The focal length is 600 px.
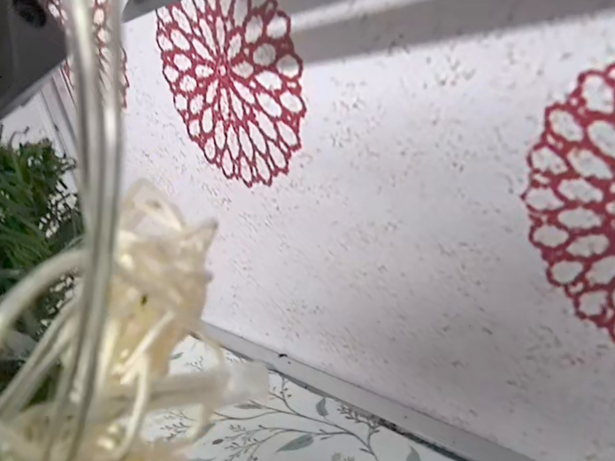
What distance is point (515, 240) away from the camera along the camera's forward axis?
1.308 feet

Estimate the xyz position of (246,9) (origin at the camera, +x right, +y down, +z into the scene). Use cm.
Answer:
(-5.3, -16.6, 50.1)

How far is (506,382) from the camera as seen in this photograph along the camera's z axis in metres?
0.447

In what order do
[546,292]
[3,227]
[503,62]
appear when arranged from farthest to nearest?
1. [546,292]
2. [503,62]
3. [3,227]

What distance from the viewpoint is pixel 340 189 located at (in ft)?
1.646

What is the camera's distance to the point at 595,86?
1.083 feet

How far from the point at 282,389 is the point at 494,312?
221mm

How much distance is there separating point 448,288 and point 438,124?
11.7cm

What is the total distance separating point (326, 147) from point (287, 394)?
220 mm

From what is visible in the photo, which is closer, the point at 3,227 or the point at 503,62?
the point at 3,227

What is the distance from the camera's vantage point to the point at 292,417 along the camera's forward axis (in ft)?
1.715

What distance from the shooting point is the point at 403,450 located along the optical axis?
1.486ft

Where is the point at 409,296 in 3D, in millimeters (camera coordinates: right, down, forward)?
(80, 52, 487)

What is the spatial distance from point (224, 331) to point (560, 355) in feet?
1.425

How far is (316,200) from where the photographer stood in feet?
1.731

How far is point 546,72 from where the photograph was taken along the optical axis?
0.346 metres

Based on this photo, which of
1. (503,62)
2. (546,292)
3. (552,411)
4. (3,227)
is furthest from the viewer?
(552,411)

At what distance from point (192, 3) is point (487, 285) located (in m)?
0.345

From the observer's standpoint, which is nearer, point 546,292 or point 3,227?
point 3,227

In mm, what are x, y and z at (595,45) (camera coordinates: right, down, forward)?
(143, -85, 324)

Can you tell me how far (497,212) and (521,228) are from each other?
0.018m

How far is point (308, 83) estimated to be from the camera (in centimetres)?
48.1
